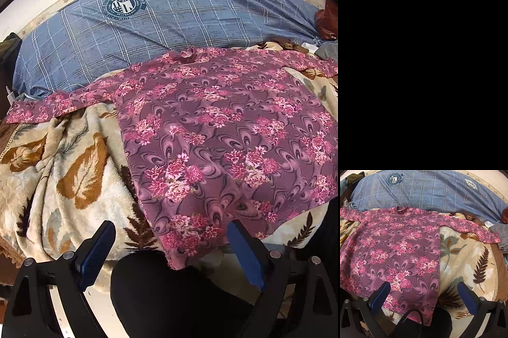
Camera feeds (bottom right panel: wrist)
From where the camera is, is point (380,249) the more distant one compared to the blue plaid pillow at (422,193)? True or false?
False.

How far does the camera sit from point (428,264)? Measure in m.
0.211 m.

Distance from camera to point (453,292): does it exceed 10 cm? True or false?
True.

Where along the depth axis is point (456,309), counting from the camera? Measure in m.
0.181 m.

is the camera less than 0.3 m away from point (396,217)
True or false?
False.

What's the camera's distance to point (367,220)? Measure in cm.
33.6 cm.

